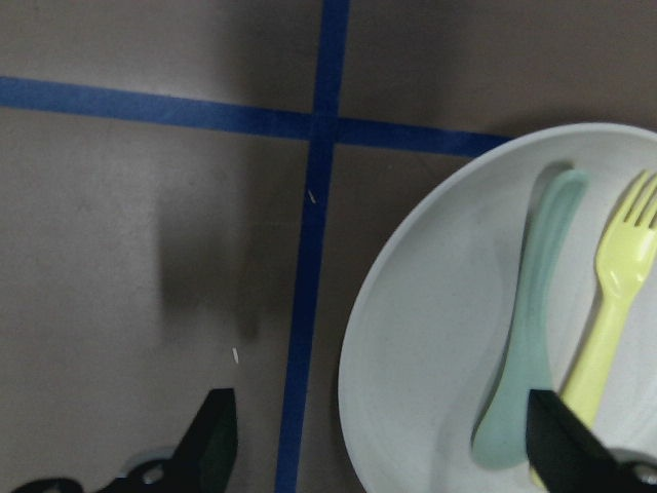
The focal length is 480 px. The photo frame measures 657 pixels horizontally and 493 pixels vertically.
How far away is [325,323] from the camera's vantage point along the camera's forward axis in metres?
0.210

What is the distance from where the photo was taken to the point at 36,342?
0.187 metres

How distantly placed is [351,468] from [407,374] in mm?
55

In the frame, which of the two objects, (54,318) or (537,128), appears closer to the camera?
(54,318)

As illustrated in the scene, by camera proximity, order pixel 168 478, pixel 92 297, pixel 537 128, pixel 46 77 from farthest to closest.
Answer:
pixel 537 128 → pixel 92 297 → pixel 46 77 → pixel 168 478

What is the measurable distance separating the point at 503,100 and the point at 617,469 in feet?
0.486

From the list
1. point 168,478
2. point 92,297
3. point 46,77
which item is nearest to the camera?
point 168,478

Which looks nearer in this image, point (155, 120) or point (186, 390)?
point (155, 120)

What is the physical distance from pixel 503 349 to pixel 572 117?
0.112 m

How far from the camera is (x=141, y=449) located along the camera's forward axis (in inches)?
8.14

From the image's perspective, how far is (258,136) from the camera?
0.609 ft

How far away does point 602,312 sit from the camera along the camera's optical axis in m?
0.226

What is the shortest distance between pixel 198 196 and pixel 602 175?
175 millimetres

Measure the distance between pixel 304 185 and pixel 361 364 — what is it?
83 millimetres

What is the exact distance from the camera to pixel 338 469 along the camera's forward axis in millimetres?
229

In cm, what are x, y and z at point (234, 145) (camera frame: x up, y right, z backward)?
(4.0, -3.8, -18.5)

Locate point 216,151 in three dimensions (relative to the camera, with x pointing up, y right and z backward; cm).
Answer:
(3.7, -4.4, -18.4)

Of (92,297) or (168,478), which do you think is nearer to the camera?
(168,478)

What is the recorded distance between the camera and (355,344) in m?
0.199

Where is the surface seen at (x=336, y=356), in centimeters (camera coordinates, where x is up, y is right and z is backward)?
(-4.9, 0.2, -21.4)

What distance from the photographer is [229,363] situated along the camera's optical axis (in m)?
0.206

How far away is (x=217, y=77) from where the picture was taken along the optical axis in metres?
0.178

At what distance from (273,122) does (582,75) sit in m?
0.136
